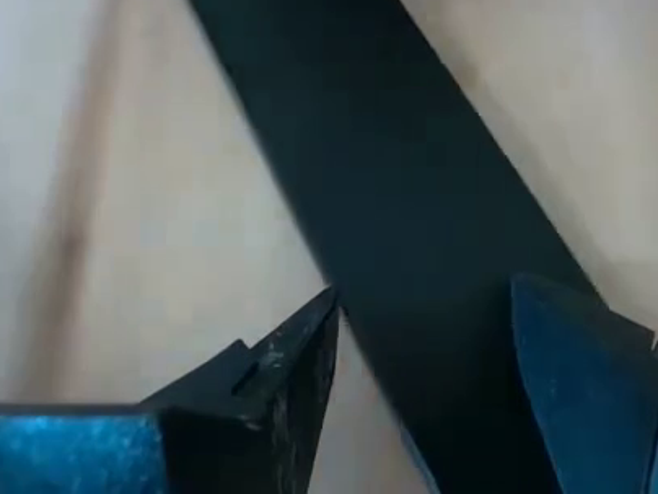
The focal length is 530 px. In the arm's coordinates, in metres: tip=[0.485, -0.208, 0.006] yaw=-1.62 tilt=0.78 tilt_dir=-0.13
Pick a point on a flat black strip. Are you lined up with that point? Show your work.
Flat black strip: pixel (360, 186)
Where the gripper would land if lowered straight down: (422, 304)
Error right in the picture: about -0.014 m
Error up in the picture: about 0.027 m
Picture right, in the arm's axes = (cos(yaw), sin(yaw)) = (cos(-1.62), sin(-1.62)) = (-0.049, -0.999)
Picture up, in the arm's axes = (-sin(yaw), cos(yaw)) = (0.999, -0.049)
Move = error right * picture right + error up * picture up = -0.014 * (-0.049, -0.999) + 0.027 * (0.999, -0.049) = (0.028, 0.013) m
Target = tip + move = (0.485, -0.208) + (0.028, 0.013) = (0.513, -0.195) m
Length of the move = sqrt(0.028^2 + 0.013^2) = 0.031 m
Lined up (within 0.02 m)? 0.031 >= 0.02, so no
